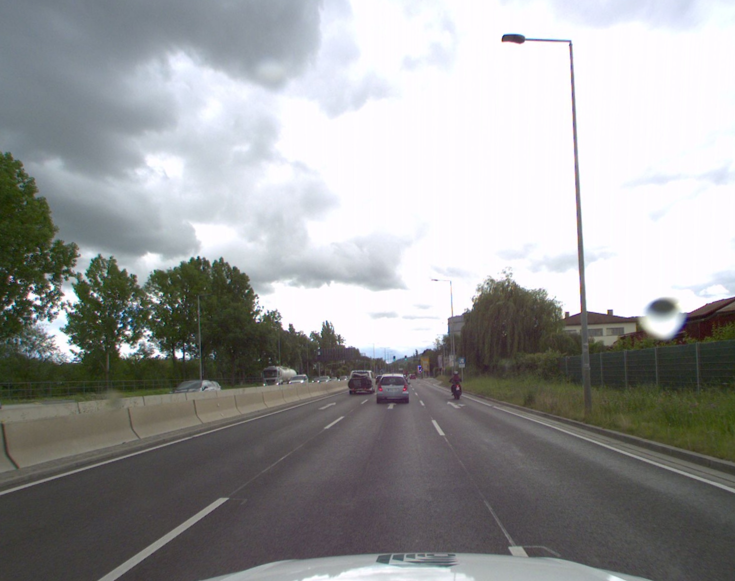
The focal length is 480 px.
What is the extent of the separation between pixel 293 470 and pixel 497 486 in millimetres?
3367

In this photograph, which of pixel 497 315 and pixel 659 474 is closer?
pixel 659 474

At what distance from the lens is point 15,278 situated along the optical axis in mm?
38774

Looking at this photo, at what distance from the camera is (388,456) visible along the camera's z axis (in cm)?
866

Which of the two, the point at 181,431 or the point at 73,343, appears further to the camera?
the point at 73,343

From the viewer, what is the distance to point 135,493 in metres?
6.29

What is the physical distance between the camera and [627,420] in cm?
1064

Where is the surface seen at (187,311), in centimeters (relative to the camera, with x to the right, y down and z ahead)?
(-2601, 349, 7422)

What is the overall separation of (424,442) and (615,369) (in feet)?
44.5

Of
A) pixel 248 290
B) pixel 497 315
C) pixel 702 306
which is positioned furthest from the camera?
pixel 248 290

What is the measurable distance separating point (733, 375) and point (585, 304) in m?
4.38

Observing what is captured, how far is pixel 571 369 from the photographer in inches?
1006

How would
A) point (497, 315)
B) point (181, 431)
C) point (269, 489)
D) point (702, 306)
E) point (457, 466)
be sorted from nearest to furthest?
1. point (269, 489)
2. point (457, 466)
3. point (181, 431)
4. point (702, 306)
5. point (497, 315)

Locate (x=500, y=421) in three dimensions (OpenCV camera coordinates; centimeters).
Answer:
(429, 411, 1470)

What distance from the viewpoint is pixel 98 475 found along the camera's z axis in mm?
7519

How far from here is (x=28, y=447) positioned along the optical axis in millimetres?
8297

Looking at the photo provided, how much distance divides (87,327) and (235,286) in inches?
973

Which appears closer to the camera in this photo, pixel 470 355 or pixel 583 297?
pixel 583 297

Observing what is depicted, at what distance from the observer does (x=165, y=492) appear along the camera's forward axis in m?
6.32

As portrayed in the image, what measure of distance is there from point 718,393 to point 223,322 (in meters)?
58.7

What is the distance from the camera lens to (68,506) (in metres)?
5.70

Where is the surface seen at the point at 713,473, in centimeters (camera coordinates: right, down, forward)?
(505, 259, 633)

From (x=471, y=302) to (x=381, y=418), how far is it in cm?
3885
